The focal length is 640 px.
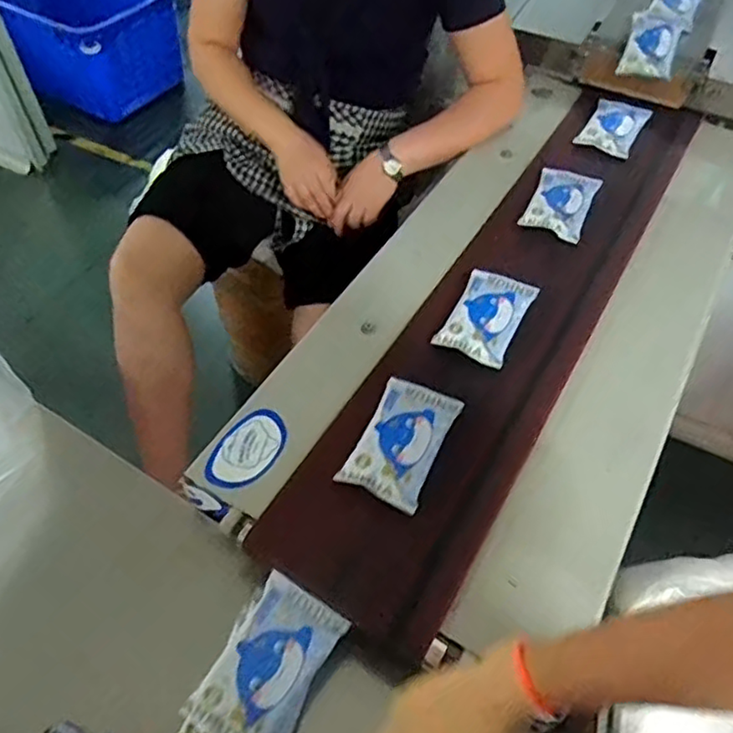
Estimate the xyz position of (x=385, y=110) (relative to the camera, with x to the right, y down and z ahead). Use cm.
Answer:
(3.3, -44.9, 111.7)

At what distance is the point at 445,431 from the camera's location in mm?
676

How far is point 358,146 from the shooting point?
1126 mm

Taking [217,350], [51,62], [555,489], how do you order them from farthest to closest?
[51,62]
[217,350]
[555,489]

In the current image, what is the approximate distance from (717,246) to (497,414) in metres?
0.827

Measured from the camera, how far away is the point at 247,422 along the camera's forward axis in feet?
2.258

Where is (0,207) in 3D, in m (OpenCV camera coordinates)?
(-1.196, -0.518, 2.078)

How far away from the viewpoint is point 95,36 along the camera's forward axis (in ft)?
6.721

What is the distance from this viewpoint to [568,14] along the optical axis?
1.246m

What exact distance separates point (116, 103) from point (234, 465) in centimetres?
194.3

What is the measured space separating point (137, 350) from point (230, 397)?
64.6cm

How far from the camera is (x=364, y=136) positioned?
1130mm

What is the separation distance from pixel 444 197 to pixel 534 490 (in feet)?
1.525

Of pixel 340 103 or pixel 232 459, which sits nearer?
pixel 232 459

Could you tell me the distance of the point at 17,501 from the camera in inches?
29.55

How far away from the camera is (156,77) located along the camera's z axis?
214.7 cm

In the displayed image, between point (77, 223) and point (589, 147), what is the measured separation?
1785 millimetres

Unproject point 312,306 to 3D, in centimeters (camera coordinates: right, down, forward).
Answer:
(-9.5, -10.6, 112.2)

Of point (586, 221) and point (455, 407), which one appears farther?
point (586, 221)

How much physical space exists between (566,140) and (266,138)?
1.621 ft

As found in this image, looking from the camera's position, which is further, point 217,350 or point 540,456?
point 217,350

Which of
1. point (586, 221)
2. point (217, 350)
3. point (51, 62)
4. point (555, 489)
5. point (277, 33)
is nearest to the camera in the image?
point (555, 489)

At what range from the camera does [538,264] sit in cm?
88.4
